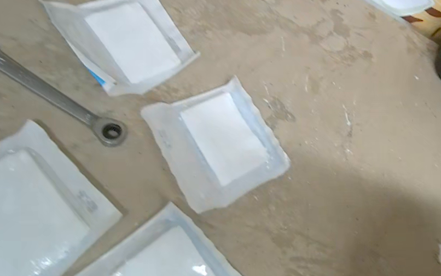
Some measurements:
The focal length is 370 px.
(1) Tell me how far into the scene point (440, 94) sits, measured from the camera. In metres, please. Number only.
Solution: 0.454
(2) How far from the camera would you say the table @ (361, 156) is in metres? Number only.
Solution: 0.371
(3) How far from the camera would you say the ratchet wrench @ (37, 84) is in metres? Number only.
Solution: 0.326
